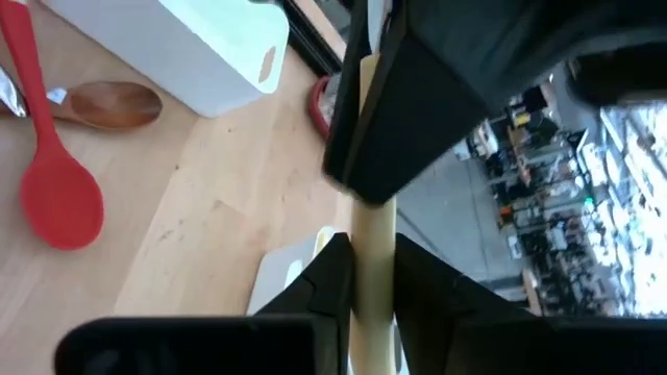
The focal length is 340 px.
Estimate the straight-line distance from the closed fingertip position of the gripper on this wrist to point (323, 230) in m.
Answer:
0.22

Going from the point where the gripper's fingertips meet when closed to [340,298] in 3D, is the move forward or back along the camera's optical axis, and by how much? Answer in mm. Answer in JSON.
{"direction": "back", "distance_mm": 45}

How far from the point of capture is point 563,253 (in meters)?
3.81

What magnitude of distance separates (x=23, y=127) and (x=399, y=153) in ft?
0.87

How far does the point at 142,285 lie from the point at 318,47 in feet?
1.54

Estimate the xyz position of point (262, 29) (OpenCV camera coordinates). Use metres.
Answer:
(-0.083, -0.182, 0.383)

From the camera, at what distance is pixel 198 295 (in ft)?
0.96

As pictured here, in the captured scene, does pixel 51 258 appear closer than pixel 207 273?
Yes

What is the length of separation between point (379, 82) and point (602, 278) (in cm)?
462.0

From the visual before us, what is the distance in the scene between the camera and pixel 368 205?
91mm

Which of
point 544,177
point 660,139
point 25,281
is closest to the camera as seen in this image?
point 25,281

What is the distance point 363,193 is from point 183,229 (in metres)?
0.26

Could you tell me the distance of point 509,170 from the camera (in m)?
4.28

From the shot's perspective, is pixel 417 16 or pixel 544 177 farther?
pixel 544 177

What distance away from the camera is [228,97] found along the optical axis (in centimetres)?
32.3

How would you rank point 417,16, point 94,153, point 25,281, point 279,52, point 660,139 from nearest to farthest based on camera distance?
point 417,16 → point 25,281 → point 94,153 → point 279,52 → point 660,139

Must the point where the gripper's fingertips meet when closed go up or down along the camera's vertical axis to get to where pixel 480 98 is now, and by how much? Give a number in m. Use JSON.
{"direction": "up", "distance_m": 0.040}

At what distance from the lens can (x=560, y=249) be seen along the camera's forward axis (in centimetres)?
383.6

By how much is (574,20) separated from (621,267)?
15.217 feet

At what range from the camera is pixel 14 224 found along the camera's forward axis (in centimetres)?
20.5

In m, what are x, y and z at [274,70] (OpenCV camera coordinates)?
(-0.061, -0.121, 0.342)

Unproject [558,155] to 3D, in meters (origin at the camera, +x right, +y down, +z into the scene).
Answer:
(2.630, -0.394, 3.920)

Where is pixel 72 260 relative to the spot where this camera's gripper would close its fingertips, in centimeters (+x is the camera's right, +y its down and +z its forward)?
(-18.8, 3.0, 11.6)

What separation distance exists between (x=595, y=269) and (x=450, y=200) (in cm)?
167.4

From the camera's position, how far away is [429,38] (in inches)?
2.83

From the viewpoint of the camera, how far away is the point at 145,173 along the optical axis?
0.28 metres

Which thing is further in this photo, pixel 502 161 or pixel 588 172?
pixel 502 161
